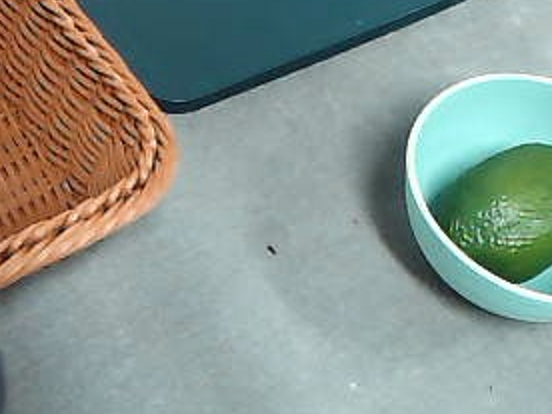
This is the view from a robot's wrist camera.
depth reading for the point at (147, 115): 0.365 meters.
camera-to-point at (55, 121) distance: 0.407 meters.
the point at (45, 275) vs the point at (379, 35) farther: The point at (379, 35).
Euclidean distance the point at (55, 121) to the point at (147, 115): 0.062 meters.
line length the point at (45, 275) to the point at (379, 35): 0.221 meters.
